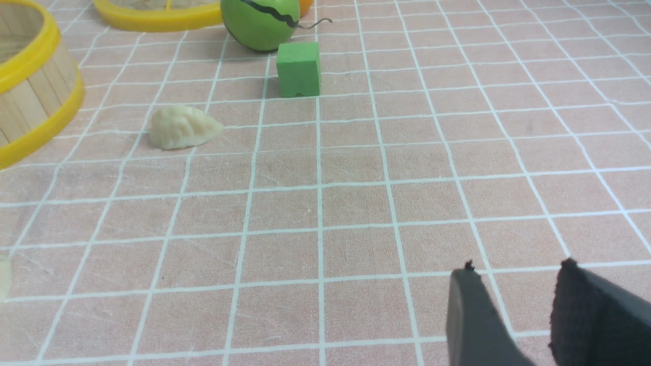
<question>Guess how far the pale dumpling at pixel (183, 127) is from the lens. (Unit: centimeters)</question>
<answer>approx. 35.9 cm</answer>
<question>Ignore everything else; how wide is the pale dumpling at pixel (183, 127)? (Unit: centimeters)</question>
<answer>approx. 3.2 cm</answer>
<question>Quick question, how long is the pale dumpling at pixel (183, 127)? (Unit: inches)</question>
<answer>approx. 2.2 in</answer>
